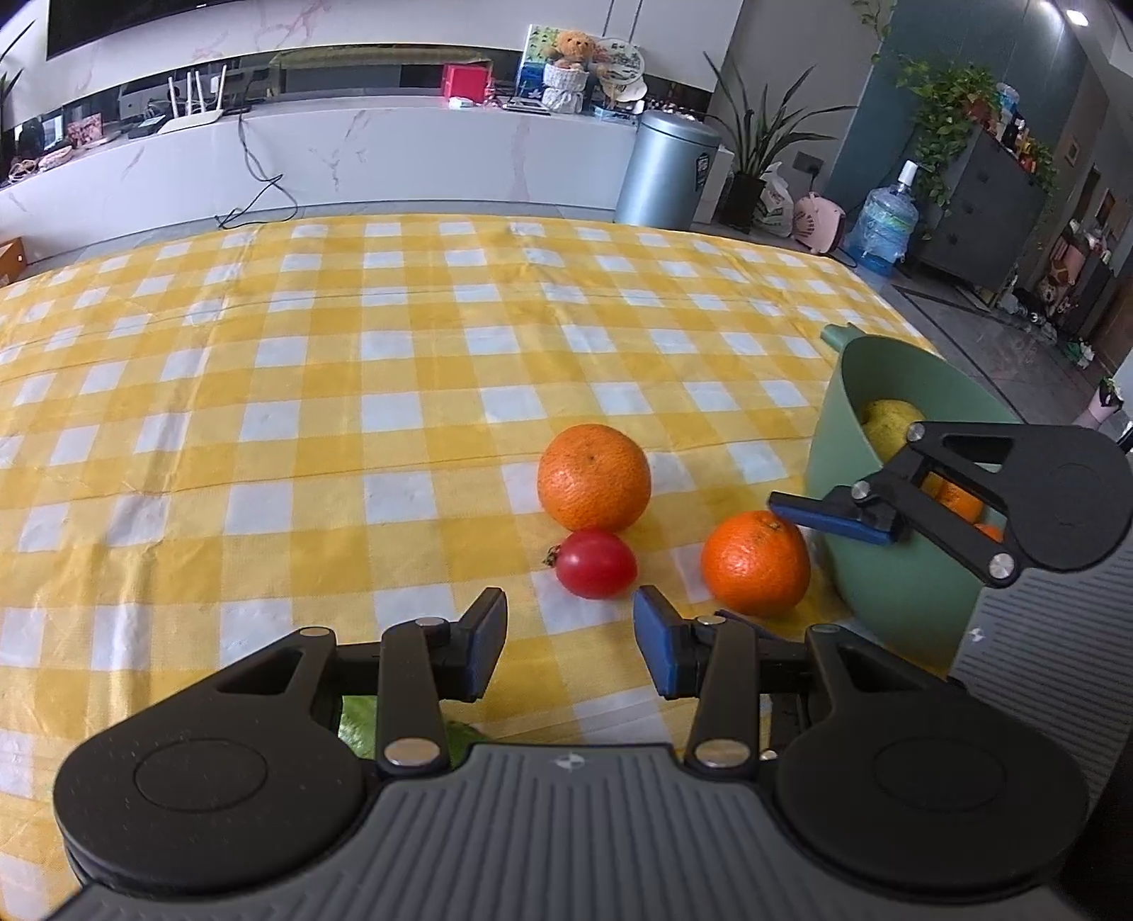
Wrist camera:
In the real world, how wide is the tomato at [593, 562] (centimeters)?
2.9 centimeters.
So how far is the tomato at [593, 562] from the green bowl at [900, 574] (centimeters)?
12.2 centimeters.
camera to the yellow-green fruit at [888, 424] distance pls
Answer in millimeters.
246 millimeters.
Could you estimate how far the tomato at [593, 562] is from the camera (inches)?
7.6 inches.
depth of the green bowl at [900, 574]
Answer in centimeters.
17.4 centimeters.
